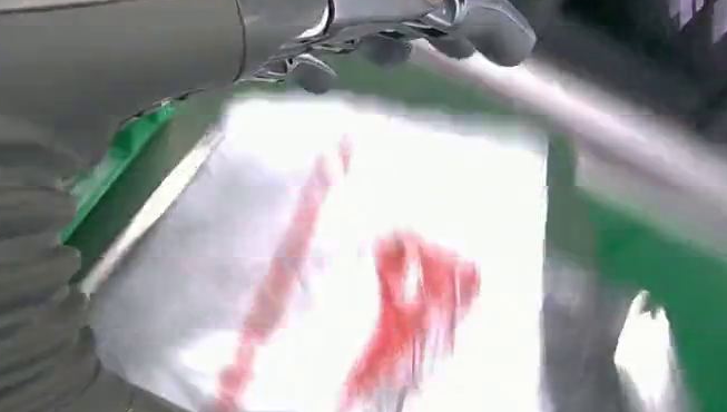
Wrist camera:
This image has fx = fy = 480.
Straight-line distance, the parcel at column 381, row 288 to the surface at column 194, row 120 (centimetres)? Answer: 16
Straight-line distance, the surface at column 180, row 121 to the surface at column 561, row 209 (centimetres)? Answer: 45
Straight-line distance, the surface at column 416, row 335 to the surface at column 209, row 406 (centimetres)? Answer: 12
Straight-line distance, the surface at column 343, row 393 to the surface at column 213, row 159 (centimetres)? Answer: 16
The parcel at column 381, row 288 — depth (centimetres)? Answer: 27
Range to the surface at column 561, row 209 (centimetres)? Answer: 57
